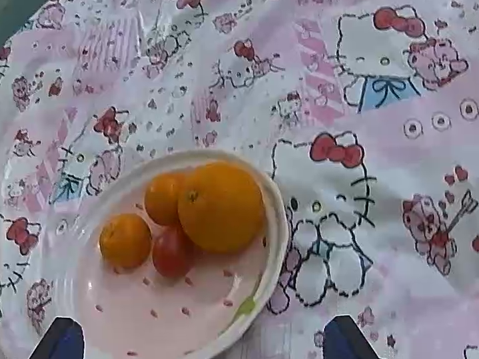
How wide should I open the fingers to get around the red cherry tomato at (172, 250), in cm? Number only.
3.1
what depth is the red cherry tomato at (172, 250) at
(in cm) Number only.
30.2
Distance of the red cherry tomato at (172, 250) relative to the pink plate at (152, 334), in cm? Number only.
6.4
